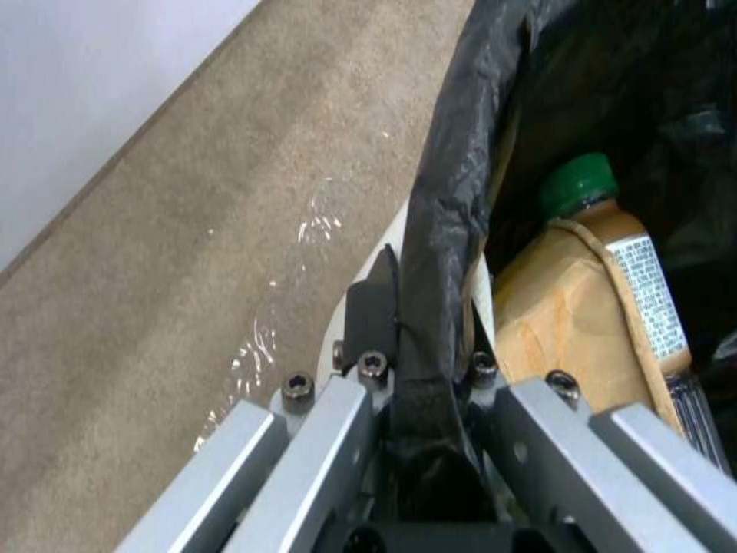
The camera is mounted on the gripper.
1. Given the spot at [141, 106] and the green-capped bottle at [577, 184], return the one farther from the camera.
The spot at [141, 106] is farther.
2. Given the spot at [437, 61] and the spot at [559, 95], return the one farther from the camera.
The spot at [437, 61] is farther.
3. Given the spot at [104, 194] and the spot at [324, 450], return the one farther from the camera.
The spot at [104, 194] is farther.
4. What's the camera depth reading for the spot at [101, 432]?
The depth is 355 mm.
